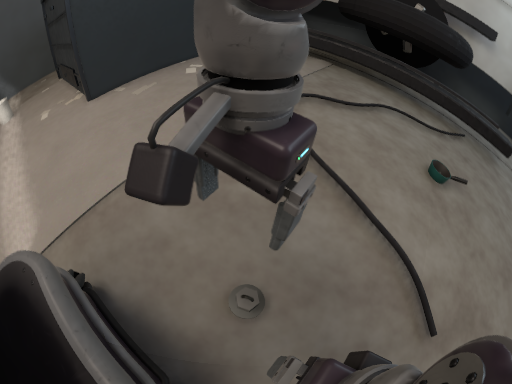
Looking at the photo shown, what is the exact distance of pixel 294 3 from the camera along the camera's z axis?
7.6cm

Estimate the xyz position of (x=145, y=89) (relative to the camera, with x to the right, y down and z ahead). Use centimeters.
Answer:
(-63.0, -58.4, 106.1)

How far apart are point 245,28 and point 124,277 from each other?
0.55 m

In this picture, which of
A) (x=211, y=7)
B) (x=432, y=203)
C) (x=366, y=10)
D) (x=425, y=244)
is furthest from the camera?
(x=366, y=10)

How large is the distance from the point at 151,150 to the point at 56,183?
0.86 meters

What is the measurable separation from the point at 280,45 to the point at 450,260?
845 mm

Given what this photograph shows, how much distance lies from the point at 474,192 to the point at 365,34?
3.60 metres

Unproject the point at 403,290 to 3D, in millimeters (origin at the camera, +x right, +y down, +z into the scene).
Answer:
(402, 269, 469)

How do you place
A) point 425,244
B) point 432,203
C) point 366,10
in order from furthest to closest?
point 366,10 > point 432,203 > point 425,244

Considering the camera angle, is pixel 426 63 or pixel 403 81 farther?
pixel 426 63

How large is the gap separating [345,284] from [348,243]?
0.395 feet

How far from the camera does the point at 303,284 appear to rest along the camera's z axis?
1.576 feet

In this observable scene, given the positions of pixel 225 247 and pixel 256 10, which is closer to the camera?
pixel 256 10

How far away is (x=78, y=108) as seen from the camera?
936 millimetres

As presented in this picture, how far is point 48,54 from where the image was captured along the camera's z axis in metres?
1.45

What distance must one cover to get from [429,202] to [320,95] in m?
0.76

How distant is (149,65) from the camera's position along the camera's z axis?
47.19 inches

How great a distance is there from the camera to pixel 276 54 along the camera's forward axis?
0.302 ft

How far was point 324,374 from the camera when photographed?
4.53 inches

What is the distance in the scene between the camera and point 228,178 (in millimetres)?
676

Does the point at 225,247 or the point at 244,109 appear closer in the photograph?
the point at 244,109

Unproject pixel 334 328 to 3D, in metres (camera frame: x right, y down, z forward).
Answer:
(0.177, 0.307, 0.411)

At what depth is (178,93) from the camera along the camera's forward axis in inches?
40.41
